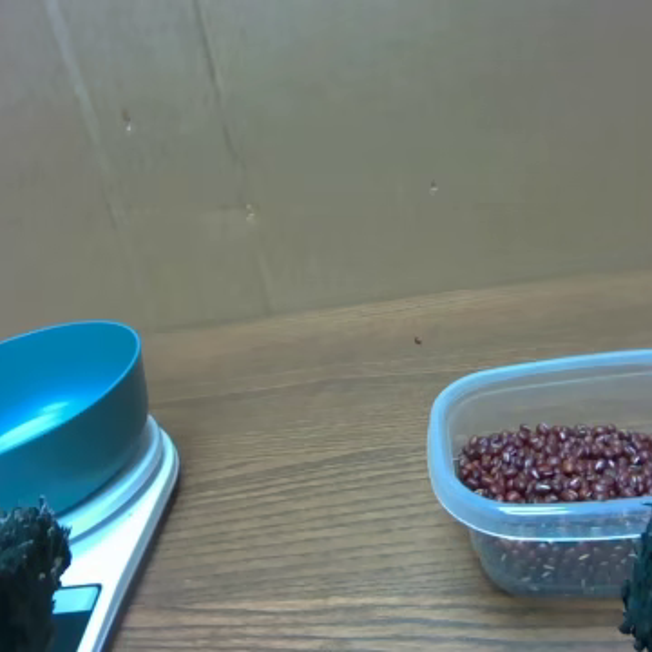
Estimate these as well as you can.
Operator: Relative to the gripper, is the blue bowl at (6, 401) on the left?
(1) Yes (2) No
Robot: (1) Yes
Operator: Tell me whether the jaws would still fall short of the white scale at (115, 518) once pushed 300 mm along their axis.
(1) No (2) Yes
Robot: (1) No
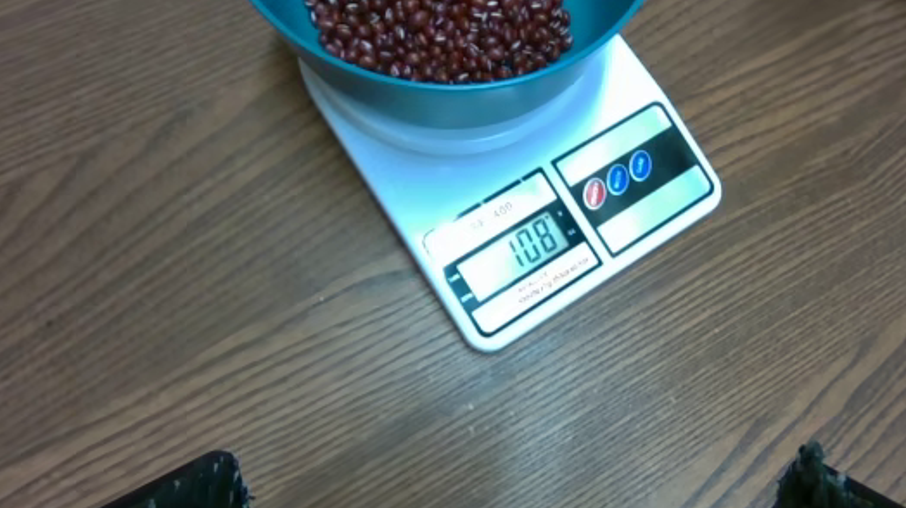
Operator: Relative to the gripper, is the blue bowl at (462, 97) on the left?
(1) Yes (2) No
Robot: (1) Yes
Operator: Tell me whether the jaws would still fall short of the blue bowl at (462, 97) once pushed 70 mm along their axis.
(1) No (2) Yes
Robot: (2) Yes
